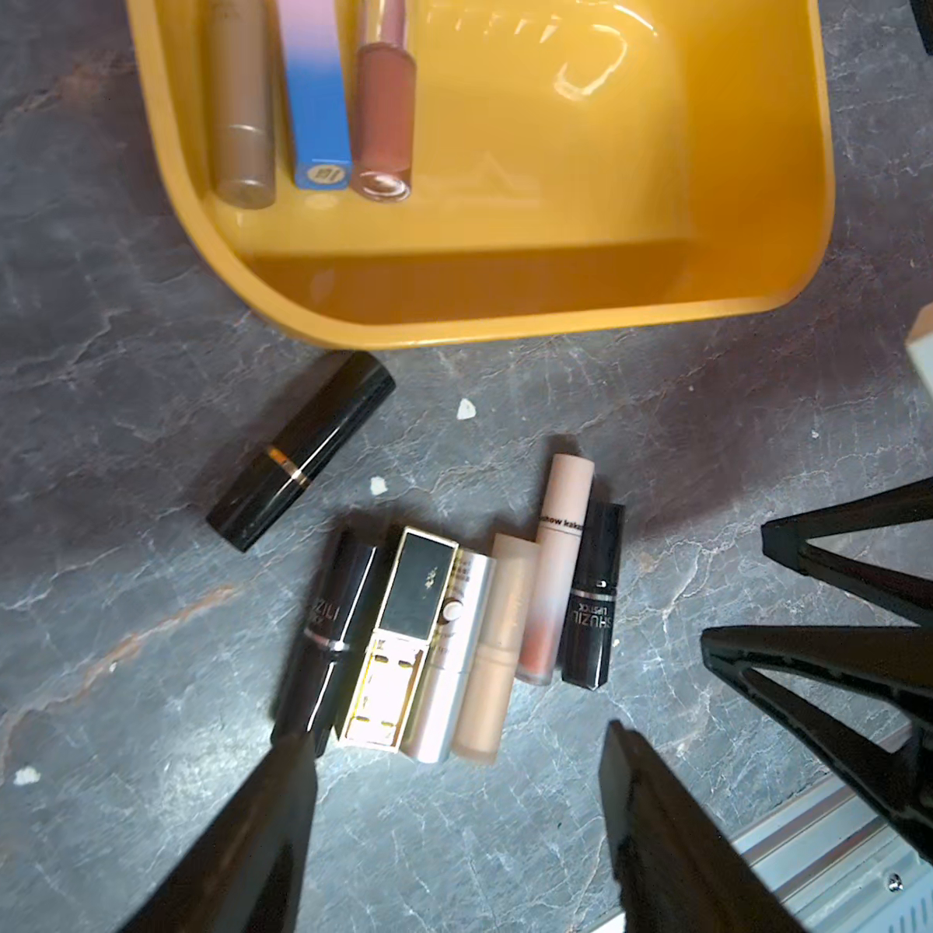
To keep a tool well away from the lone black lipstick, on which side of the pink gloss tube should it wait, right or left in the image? right
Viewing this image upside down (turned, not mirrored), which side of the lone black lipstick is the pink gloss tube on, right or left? left
